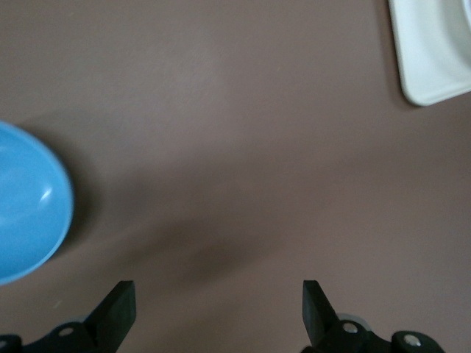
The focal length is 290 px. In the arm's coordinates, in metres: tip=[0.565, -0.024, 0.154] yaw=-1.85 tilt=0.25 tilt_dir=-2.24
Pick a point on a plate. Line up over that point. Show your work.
Plate: at (37, 195)
Spot straight below the gripper: (195, 212)
Error right in the picture ≈ -0.146 m
Error up in the picture ≈ 0.033 m
Picture right, in the arm's axes = (cos(yaw), sin(yaw)) = (cos(-1.85), sin(-1.85)) = (-0.276, -0.961)
Picture up, in the arm's axes = (-sin(yaw), cos(yaw)) = (0.961, -0.276)
Move = error right × picture right + error up × picture up = -0.146 × (-0.276, -0.961) + 0.033 × (0.961, -0.276) = (0.072, 0.131) m
New position = tip + move = (0.565, -0.024) + (0.072, 0.131) = (0.637, 0.107) m
Distance to move = √(0.072² + 0.131²) = 0.149 m
Lined up before moving (within 0.02 m)? 0.149 ≥ 0.02, so no
